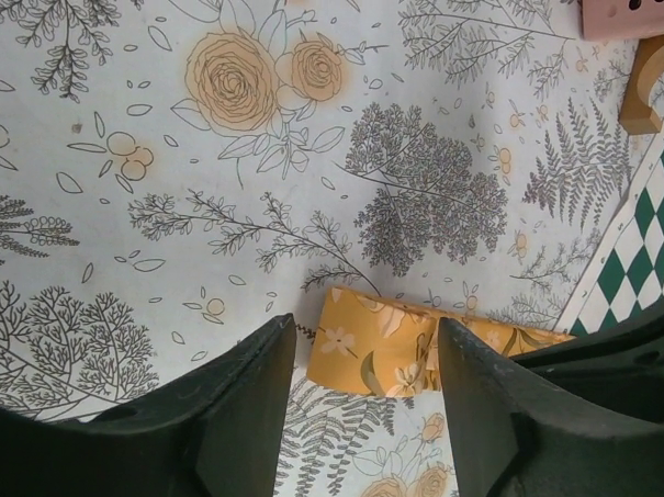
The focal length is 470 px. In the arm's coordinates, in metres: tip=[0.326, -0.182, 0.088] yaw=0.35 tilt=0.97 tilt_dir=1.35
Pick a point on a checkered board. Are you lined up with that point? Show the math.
Checkered board: at (651, 251)
Where the gripper would land, going straight down: (258, 295)
Error right in the image: about 0.398 m
Error up in the image: about 0.005 m
Image right, in the arm's axes = (cos(yaw), sin(yaw)) = (cos(0.35), sin(0.35)) = (0.939, 0.343)
Image up, in the arm's axes = (-sin(yaw), cos(yaw)) = (-0.343, 0.939)
Move = error right * image right + error up * image up = 0.398 * (0.939, 0.343) + 0.005 * (-0.343, 0.939) = (0.372, 0.141) m
Goal = tip + move = (0.326, -0.182) + (0.372, 0.141) = (0.698, -0.041) m
Length of the move = sqrt(0.372^2 + 0.141^2) = 0.398 m
Lined up (within 0.02 m)? 0.398 >= 0.02, so no
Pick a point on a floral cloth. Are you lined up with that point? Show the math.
Floral cloth: at (192, 159)
Where the gripper would land, going straight down: (258, 295)
Error right in the image: about -0.027 m
Error up in the image: about 0.057 m
Image right, in the arm's axes = (cos(yaw), sin(yaw)) = (cos(0.35), sin(0.35)) = (0.939, 0.343)
Image up, in the arm's axes = (-sin(yaw), cos(yaw)) = (-0.343, 0.939)
Move = error right * image right + error up * image up = -0.027 * (0.939, 0.343) + 0.057 * (-0.343, 0.939) = (-0.045, 0.044) m
Goal = tip + move = (0.326, -0.182) + (-0.045, 0.044) = (0.281, -0.138) m
Length of the move = sqrt((-0.045)^2 + 0.044^2) = 0.063 m
Lined up (within 0.02 m)? 0.063 >= 0.02, so no
